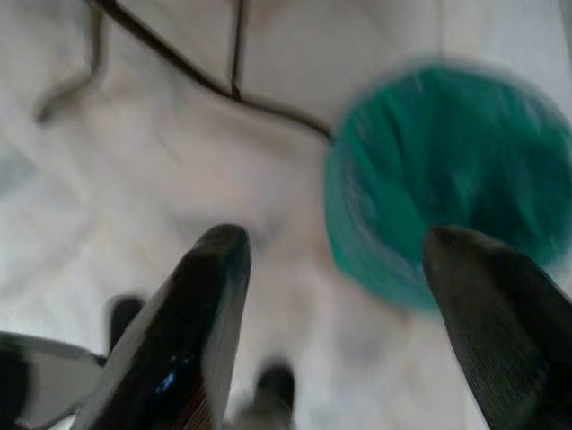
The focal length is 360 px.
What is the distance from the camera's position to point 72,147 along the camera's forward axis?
0.74 meters

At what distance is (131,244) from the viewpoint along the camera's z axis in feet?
2.20

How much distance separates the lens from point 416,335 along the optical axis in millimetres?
622

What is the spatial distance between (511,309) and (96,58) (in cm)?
80.9

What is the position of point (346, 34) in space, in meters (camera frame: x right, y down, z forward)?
(0.141, -0.423, 0.843)

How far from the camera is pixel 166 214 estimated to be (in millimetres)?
681

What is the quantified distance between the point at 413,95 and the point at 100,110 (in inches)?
25.78

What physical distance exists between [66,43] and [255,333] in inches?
30.53

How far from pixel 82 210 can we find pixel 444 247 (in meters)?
0.74

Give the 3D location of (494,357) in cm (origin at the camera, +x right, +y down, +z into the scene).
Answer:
(3.9, 2.7, 6.8)

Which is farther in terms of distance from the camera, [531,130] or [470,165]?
[470,165]

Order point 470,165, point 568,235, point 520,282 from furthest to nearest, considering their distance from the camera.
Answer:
point 470,165, point 568,235, point 520,282

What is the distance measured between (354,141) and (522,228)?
0.790 ft

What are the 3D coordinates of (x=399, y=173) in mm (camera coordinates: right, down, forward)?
(139, -51, 444)

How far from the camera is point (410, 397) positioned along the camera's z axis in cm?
60.4

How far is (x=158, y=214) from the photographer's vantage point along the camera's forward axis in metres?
0.68

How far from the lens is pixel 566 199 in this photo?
1.323 feet

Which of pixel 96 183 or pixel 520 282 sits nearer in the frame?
pixel 520 282

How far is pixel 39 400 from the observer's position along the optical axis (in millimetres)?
333

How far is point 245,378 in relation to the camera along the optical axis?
61.7 cm

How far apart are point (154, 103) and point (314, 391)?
64.9 cm

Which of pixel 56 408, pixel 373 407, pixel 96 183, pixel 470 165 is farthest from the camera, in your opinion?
pixel 96 183
